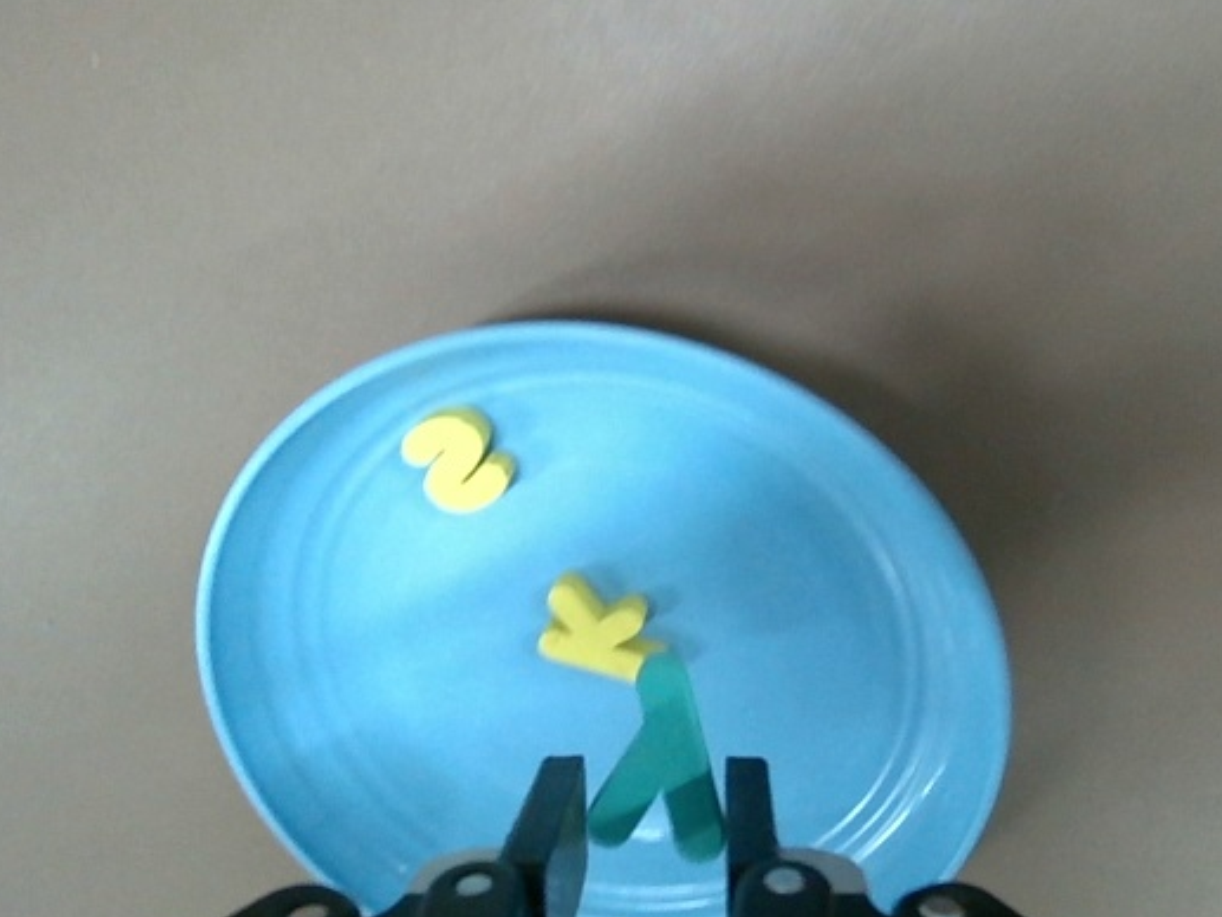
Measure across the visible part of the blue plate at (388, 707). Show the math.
Real size ≈ 18.6 cm
Opposite edges: (197, 621), (991, 610)
Size in pixels = √((991 - 197)² + (621 - 610)²) = 794 px
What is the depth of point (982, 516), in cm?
21.8
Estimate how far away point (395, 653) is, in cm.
24.0
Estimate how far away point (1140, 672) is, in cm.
23.0
